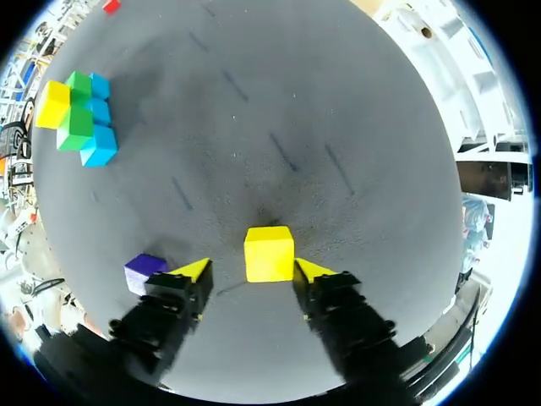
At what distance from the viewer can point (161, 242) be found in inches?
5.49

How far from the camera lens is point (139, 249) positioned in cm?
14.2

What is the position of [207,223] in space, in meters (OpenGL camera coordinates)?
(-0.041, -0.021, -0.135)

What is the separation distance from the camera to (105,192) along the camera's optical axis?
0.137 meters

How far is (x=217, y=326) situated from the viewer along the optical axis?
148 millimetres

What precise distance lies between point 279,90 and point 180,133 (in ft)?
0.280

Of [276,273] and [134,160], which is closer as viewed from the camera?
[276,273]

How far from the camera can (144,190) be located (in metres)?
0.135

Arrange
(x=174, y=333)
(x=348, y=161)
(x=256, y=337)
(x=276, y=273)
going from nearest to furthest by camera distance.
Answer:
(x=174, y=333) < (x=276, y=273) < (x=348, y=161) < (x=256, y=337)

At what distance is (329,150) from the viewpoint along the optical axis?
12.5 centimetres

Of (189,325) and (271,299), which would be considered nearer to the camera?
(189,325)

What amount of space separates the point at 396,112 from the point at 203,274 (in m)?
0.200

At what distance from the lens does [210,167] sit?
0.130 metres

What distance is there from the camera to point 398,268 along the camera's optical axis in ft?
0.439

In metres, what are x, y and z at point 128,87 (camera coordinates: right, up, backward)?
(-0.138, 0.116, -0.123)

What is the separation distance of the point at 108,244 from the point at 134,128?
0.131m

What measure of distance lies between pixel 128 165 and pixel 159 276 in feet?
0.385

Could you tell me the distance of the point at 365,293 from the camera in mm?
138

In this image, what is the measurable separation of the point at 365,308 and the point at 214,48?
0.211 metres

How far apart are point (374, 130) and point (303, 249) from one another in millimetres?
117

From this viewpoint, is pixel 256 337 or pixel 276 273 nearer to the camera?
pixel 276 273

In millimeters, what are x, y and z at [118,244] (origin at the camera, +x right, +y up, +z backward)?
(-151, -50, -143)

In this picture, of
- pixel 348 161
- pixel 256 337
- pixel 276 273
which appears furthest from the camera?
pixel 256 337
